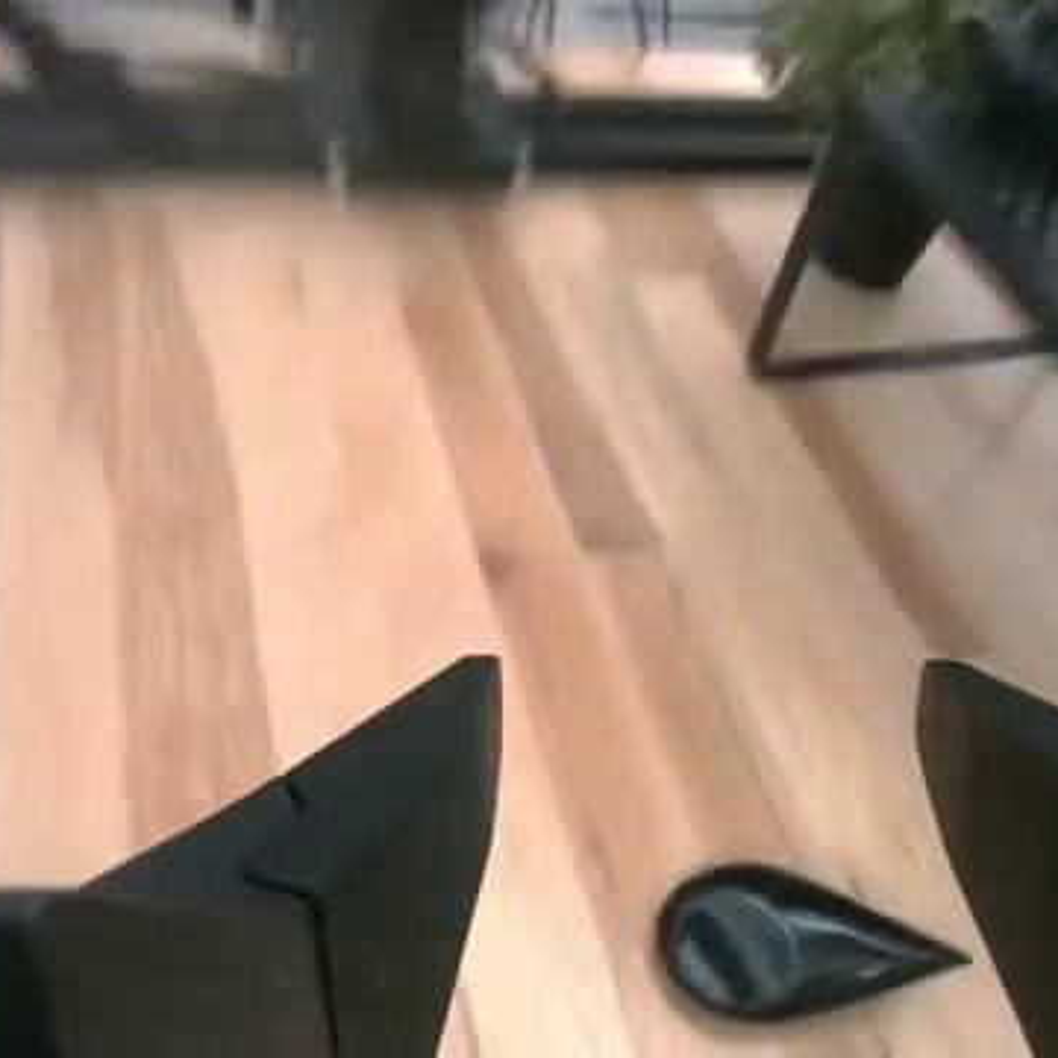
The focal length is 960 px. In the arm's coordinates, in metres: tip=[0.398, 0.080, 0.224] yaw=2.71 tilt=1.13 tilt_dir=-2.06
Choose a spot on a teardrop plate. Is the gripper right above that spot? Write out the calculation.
Teardrop plate: at (800, 941)
Where the gripper would land: below the image
Gap right in the image ≈ 0.073 m
Gap up in the image ≈ 0.054 m
Image right, in the arm's axes = (cos(yaw), sin(yaw)) = (cos(2.71), sin(2.71)) = (-0.908, 0.418)
Image up, in the arm's axes = (-sin(yaw), cos(yaw)) = (-0.418, -0.908)
Move = gap right × image right + gap up × image up = 0.073 × (-0.908, 0.418) + 0.054 × (-0.418, -0.908) = (-0.089, -0.019) m
Target = tip + move = (0.398, 0.080) + (-0.089, -0.019) = (0.309, 0.061) m
Distance to move = √((-0.089)² + (-0.019)²) = 0.091 m
Lined up (within 0.02 m)? 0.091 ≥ 0.02, so no
